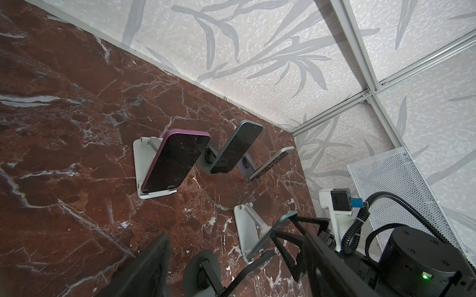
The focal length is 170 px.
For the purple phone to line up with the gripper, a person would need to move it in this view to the right.
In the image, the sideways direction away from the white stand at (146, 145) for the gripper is right.
